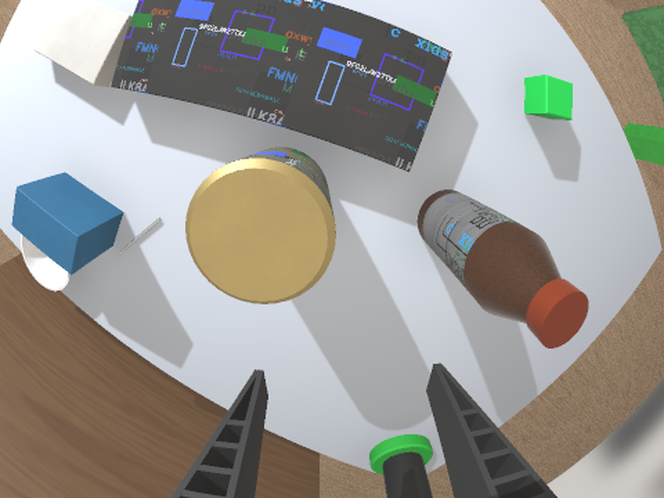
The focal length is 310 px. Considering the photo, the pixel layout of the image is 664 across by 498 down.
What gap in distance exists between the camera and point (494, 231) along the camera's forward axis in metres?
0.16

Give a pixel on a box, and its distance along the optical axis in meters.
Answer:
[291, 68], 0.183 meters

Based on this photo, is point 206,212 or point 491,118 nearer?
point 206,212

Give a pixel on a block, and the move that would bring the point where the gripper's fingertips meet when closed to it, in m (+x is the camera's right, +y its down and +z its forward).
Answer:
(548, 97), offset (0.167, -0.176, 0.067)

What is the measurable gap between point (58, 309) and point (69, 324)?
0.04 meters

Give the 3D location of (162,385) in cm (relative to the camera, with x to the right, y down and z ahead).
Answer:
(-34.8, 28.4, 54.2)

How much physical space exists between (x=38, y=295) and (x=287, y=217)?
0.66m

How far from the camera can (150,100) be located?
0.21 metres

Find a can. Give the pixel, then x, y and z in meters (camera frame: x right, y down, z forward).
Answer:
[263, 226], at (-0.031, -0.010, 0.139)

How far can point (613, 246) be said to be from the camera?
0.28m

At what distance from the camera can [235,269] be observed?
14.7cm

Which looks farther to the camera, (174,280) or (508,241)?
(174,280)

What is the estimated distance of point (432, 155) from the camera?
0.24m

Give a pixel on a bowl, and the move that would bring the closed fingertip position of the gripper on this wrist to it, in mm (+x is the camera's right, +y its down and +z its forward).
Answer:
[43,267], offset (-327, -35, 122)

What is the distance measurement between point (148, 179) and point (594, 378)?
289.6 cm

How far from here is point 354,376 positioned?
31.8cm

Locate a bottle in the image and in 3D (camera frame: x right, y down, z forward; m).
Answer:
[502, 266], at (0.085, 0.009, 0.141)

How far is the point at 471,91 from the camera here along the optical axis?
21.9 cm

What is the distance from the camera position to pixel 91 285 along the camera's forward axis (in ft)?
0.88

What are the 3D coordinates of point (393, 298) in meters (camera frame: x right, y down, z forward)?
(0.057, 0.045, 0.283)

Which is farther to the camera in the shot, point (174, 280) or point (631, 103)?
point (631, 103)

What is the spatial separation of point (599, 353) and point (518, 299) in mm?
2503
